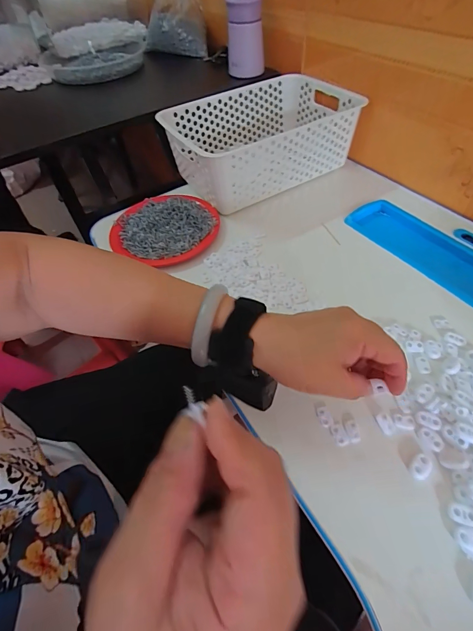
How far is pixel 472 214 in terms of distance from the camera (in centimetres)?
46.7

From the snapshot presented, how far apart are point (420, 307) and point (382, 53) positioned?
14.95 inches

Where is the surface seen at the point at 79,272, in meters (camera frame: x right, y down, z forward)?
(-0.131, -0.039, 0.275)

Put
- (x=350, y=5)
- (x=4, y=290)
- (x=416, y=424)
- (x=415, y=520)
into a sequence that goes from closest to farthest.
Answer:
(x=4, y=290), (x=415, y=520), (x=416, y=424), (x=350, y=5)

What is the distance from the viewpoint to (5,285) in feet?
0.815

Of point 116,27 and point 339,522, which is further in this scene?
point 116,27

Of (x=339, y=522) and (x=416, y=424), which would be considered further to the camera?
(x=416, y=424)

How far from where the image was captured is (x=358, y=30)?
0.466m

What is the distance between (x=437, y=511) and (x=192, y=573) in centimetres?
24.8

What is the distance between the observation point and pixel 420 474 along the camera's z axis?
11.57 inches

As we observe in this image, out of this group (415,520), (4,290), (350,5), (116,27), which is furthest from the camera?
(116,27)

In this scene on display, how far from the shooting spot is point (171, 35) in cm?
70.7

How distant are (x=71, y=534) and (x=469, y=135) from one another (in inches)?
24.10

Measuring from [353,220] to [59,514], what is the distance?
0.495 meters

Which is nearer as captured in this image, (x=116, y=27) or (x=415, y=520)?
(x=415, y=520)

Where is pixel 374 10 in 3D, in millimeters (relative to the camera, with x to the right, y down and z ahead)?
(202, -447, 437)

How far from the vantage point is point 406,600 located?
25.6cm

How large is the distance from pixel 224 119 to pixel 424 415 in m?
0.585

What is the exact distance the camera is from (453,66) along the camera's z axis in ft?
1.281

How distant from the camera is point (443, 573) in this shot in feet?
0.859

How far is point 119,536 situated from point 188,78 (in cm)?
88.6

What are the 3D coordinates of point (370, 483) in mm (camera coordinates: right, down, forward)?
(115, 139, 297)

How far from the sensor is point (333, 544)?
275 mm
